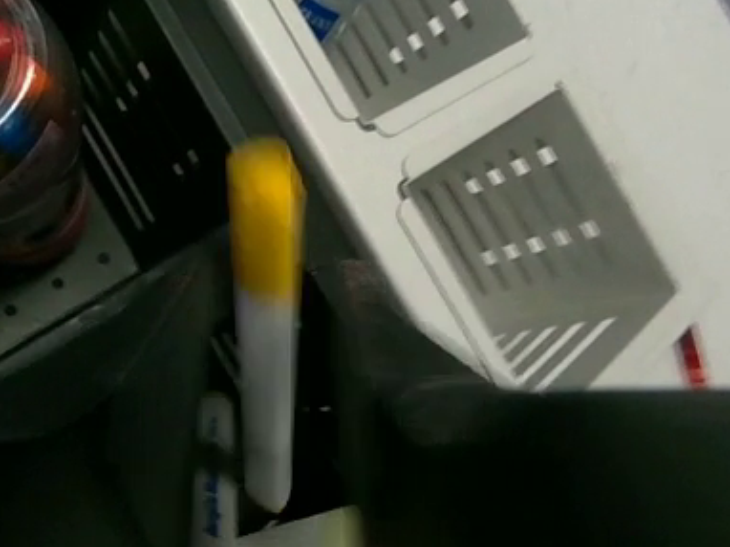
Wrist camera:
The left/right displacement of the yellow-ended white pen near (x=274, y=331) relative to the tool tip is 0.2cm to the right.
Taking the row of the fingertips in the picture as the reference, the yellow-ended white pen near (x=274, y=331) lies below it.
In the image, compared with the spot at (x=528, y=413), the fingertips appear higher.
